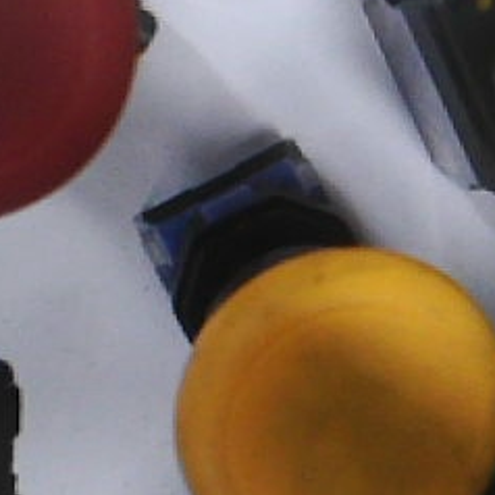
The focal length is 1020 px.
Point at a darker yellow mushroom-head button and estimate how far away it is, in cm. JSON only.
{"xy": [342, 408], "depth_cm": 11.2}
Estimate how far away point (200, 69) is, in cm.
17.8
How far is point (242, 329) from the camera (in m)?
0.110
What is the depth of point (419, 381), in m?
0.113
